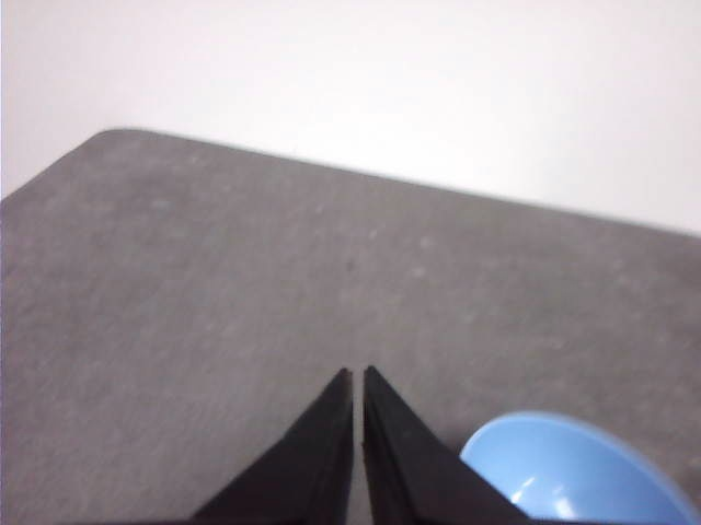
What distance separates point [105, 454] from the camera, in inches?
11.2 in
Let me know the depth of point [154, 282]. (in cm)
42.4 cm
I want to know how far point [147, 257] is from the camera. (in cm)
45.3 cm
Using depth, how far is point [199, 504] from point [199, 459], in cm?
2.8 cm
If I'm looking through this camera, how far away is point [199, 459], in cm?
29.3 cm
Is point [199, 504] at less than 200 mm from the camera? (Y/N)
N
